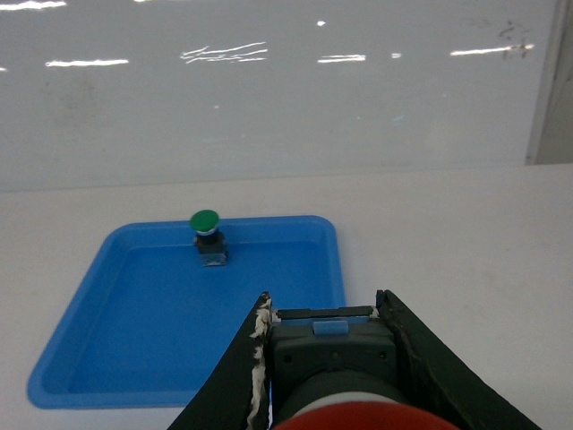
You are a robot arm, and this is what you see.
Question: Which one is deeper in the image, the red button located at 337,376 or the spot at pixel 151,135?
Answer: spot at pixel 151,135

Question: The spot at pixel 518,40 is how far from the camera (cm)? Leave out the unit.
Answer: 58.5

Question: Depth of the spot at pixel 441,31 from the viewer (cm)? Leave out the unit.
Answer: 57.8

